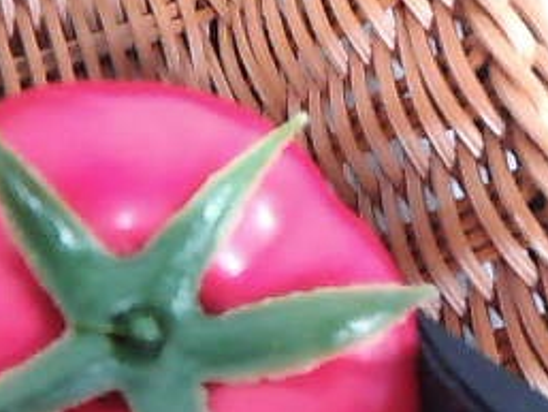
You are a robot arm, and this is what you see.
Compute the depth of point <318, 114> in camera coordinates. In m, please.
Around 0.170 m.
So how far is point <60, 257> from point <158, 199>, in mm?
Around 13 mm.
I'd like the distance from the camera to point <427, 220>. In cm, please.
Around 15.7 cm.
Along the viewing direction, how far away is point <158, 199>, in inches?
Around 4.4 in.
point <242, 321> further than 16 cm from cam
No.
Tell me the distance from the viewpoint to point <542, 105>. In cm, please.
Around 14.1 cm.
